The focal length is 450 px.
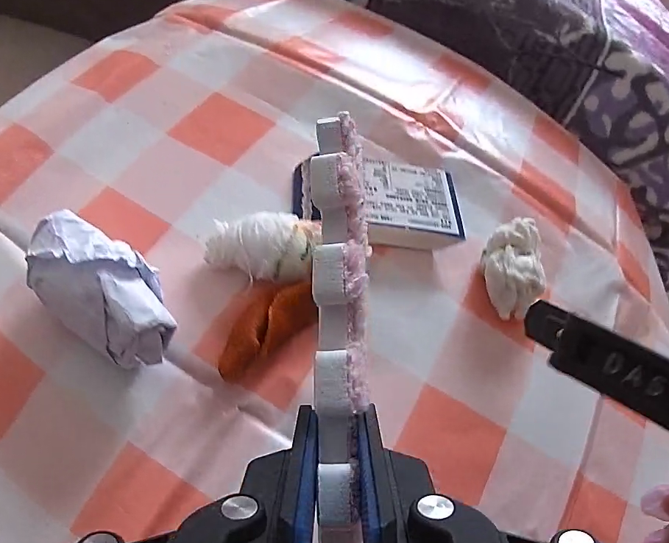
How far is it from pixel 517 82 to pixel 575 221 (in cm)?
21.5

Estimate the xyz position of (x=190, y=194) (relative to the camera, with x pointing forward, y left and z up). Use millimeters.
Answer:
(270, 89, 49)

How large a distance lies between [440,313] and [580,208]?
18.1 centimetres

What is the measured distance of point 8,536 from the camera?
148 mm

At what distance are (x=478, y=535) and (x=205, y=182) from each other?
25.8 cm

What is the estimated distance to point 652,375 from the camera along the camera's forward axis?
0.12 m

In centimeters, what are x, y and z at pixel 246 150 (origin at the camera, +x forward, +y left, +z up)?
(29.7, 5.9, 8.3)

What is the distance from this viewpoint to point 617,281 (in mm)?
307

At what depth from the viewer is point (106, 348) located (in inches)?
7.23

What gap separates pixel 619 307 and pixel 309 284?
9.42 inches

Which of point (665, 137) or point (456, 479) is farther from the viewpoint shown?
point (665, 137)

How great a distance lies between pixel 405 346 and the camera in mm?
249

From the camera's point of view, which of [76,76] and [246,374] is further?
[76,76]

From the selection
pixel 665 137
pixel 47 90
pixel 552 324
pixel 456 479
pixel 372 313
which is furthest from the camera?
pixel 665 137

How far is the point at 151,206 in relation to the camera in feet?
0.85

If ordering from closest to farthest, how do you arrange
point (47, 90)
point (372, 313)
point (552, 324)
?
point (552, 324) → point (372, 313) → point (47, 90)

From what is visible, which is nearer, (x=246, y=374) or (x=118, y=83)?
(x=246, y=374)

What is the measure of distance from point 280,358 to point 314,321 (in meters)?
0.03

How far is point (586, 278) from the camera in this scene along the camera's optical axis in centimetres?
30.5

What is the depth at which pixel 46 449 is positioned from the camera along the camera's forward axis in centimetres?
17.7

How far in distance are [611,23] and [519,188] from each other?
372 millimetres

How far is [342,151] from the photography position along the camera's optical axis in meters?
0.14

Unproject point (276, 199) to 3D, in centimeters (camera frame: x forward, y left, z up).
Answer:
(28.2, 3.6, 4.6)
